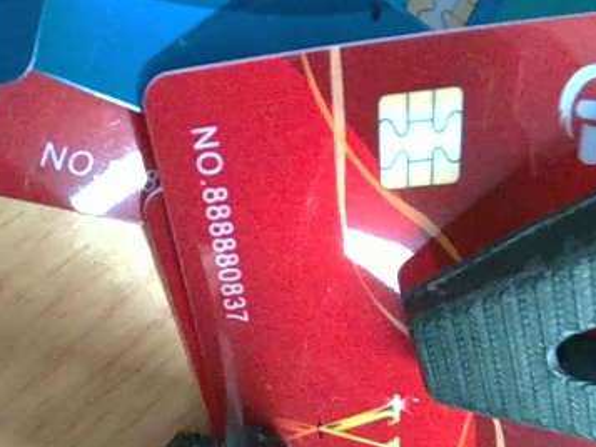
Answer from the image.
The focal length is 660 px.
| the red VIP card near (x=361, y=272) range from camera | 3.1 inches. |
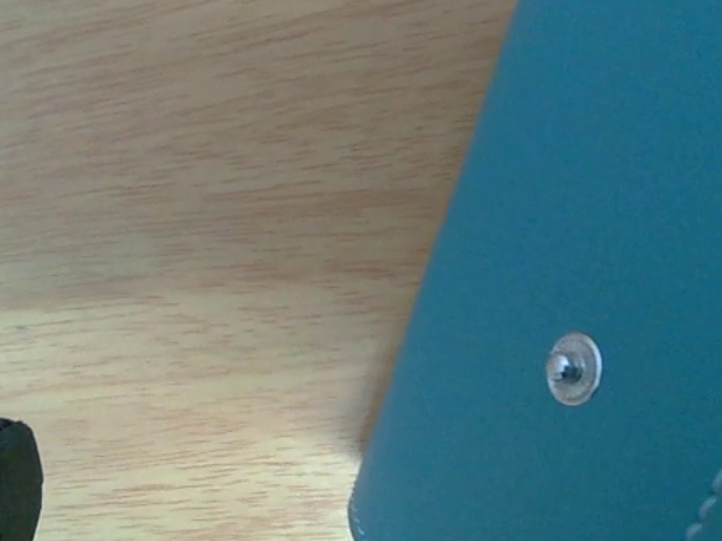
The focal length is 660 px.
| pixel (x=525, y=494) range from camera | 3.4 inches. |
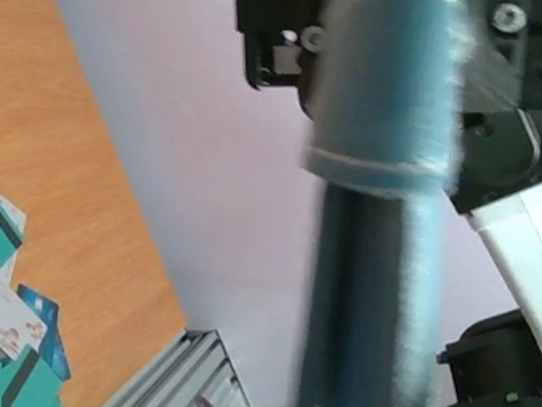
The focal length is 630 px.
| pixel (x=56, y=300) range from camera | 23.9 inches. |
